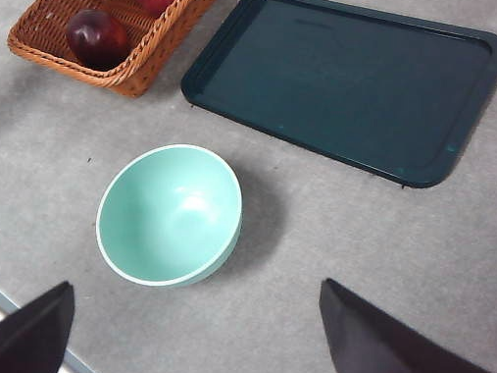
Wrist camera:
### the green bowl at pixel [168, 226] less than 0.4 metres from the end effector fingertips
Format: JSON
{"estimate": true}

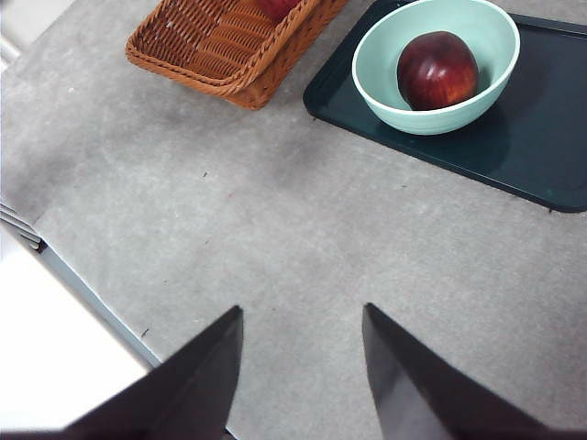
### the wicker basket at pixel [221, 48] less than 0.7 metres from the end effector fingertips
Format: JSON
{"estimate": true}

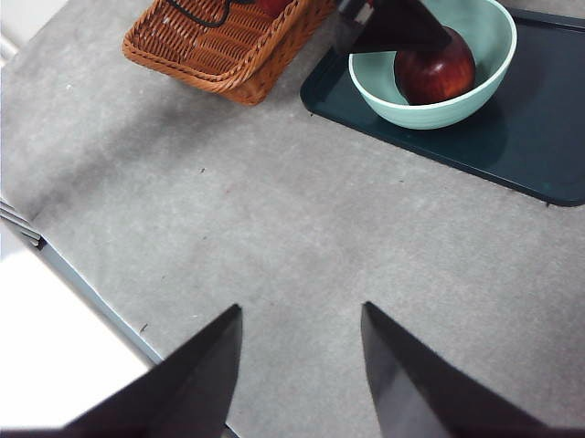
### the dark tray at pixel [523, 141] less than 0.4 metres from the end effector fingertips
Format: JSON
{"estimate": true}

